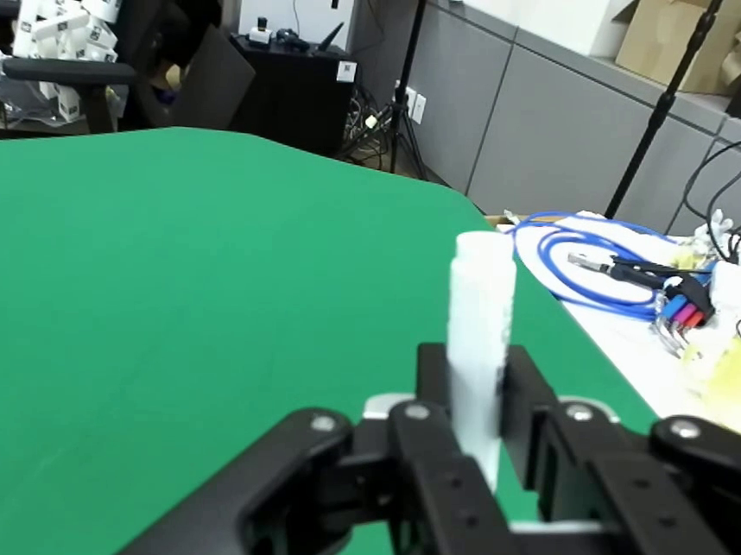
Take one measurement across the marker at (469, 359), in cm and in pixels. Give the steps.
Real size ≈ 1.4 cm
Edge pixels: (447, 357), (505, 363)
Apparent size = √((505 − 447)² + (363 − 357)²) = 58 px
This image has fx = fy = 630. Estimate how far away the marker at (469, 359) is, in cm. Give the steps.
Distance = focal length × real size ÷ apparent size = 630 × 1.4 ÷ 58 = 15.2 cm
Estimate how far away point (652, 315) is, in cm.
76.6
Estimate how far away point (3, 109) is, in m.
1.473
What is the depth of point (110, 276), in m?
0.572
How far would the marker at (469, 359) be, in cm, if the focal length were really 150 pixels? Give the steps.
Distance = focal length × real size ÷ apparent size = 150 × 1.4 ÷ 58 = 3.6 cm
